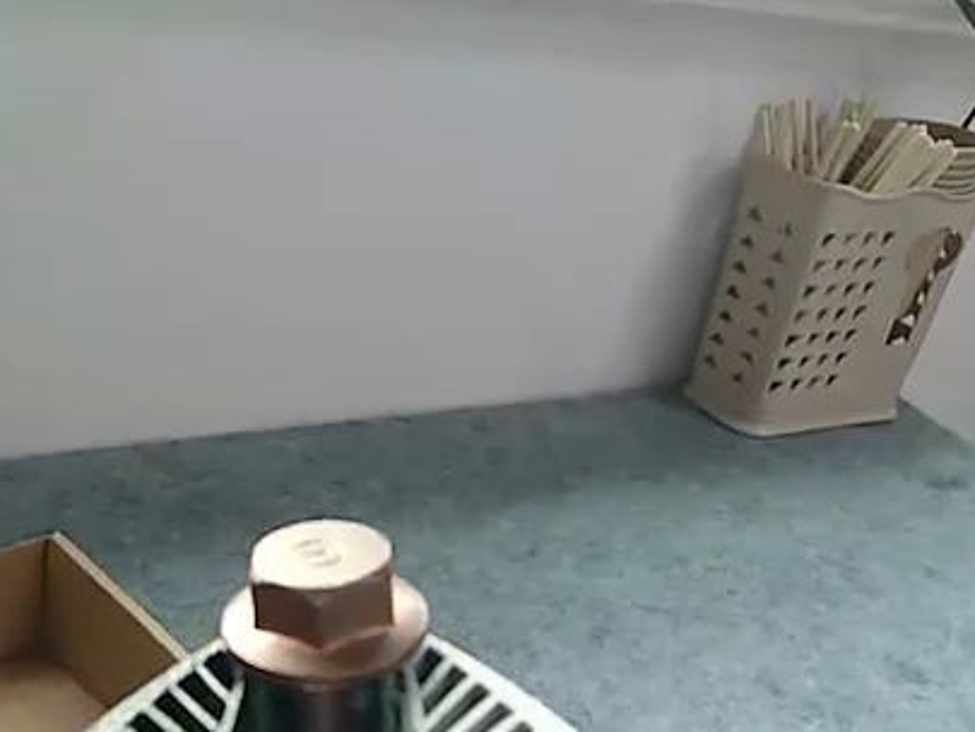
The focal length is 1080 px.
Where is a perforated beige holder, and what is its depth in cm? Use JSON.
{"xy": [834, 275], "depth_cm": 61.0}
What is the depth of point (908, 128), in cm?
59.4
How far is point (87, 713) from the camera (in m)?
0.380
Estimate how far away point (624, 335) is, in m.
0.670
